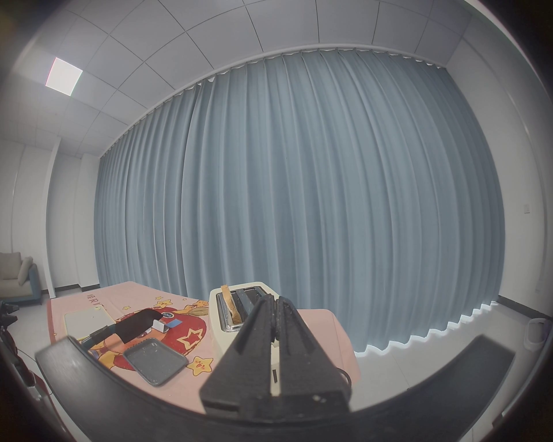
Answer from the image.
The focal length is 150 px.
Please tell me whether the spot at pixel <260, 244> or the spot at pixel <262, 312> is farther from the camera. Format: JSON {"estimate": "spot at pixel <260, 244>"}
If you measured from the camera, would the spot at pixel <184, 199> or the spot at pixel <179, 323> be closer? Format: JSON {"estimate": "spot at pixel <179, 323>"}
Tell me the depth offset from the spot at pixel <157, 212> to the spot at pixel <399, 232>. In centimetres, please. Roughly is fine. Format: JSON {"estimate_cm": -43}
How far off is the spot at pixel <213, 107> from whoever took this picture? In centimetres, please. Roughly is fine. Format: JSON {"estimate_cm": 120}
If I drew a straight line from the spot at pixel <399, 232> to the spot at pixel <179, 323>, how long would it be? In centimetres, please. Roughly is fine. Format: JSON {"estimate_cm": 128}
